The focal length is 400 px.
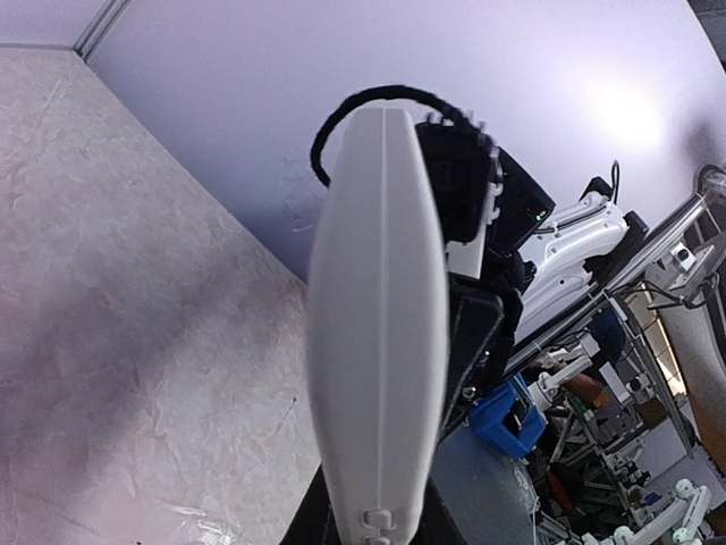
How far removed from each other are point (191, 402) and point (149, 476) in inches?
3.34

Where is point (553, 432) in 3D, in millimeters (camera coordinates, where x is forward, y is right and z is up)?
(3481, 1879, -1578)

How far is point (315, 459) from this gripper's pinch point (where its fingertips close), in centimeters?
31.7

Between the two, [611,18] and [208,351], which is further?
[611,18]

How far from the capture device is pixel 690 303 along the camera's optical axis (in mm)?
547

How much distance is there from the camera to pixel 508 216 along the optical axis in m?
0.254

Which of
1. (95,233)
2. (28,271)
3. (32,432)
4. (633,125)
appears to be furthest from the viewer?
(633,125)

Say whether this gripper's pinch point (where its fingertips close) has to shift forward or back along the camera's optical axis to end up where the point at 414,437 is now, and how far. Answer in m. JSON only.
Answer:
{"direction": "back", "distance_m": 0.039}

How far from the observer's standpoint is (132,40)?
54.2 centimetres

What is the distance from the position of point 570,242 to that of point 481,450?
52.3 centimetres

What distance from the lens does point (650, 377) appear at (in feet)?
2.082

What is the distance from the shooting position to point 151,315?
1.076 ft

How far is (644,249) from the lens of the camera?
667 millimetres

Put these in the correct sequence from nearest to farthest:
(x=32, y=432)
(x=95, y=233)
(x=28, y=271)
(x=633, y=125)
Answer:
1. (x=32, y=432)
2. (x=28, y=271)
3. (x=95, y=233)
4. (x=633, y=125)

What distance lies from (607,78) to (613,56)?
0.046m

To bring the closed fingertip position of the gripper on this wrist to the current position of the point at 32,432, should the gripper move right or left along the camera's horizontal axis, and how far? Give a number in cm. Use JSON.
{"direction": "left", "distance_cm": 20.4}

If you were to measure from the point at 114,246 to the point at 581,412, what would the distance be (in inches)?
166.90

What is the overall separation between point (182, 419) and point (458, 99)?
1.906 ft

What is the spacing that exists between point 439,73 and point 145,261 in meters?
0.501

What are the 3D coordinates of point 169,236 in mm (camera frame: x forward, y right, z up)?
(425, -225, 42)

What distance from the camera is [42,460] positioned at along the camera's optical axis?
0.167 m

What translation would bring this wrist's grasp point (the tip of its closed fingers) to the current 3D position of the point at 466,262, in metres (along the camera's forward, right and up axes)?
(0.098, 0.049, 0.056)

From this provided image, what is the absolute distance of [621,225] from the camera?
1.281 feet

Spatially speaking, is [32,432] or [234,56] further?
[234,56]

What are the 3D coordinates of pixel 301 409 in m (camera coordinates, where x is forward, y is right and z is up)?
(0.415, -0.068, -0.147)

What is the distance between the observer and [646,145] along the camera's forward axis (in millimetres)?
599

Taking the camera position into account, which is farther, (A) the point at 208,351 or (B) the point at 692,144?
(B) the point at 692,144
